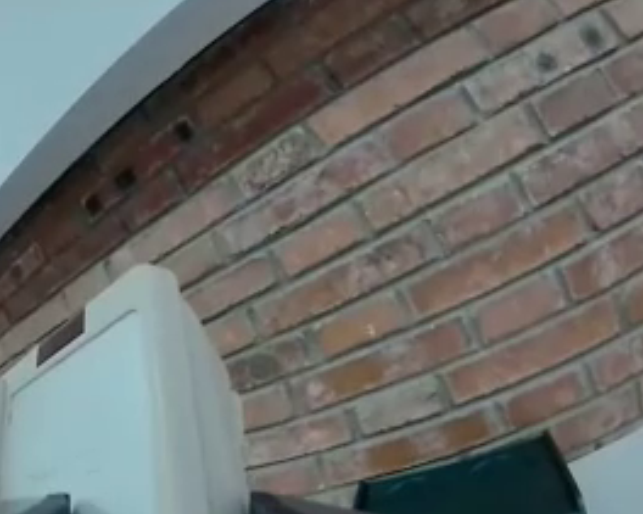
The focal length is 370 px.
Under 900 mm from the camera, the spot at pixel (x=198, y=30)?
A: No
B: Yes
B
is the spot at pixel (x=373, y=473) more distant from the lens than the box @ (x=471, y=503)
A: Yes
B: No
A
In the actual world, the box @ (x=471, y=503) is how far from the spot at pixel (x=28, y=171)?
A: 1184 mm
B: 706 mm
B
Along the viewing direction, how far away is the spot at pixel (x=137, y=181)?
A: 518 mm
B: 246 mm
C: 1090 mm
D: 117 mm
A
